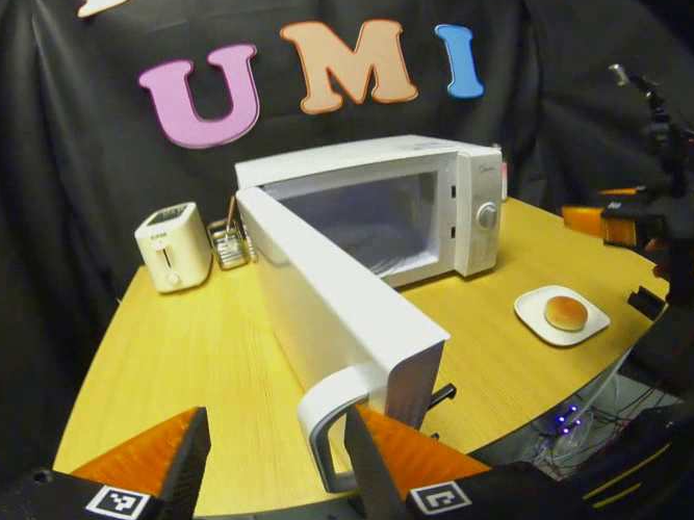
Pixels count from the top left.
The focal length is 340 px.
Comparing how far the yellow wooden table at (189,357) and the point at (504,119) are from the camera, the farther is the point at (504,119).
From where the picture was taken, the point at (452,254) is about 562 mm away.
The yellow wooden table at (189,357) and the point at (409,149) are 500 mm apart.
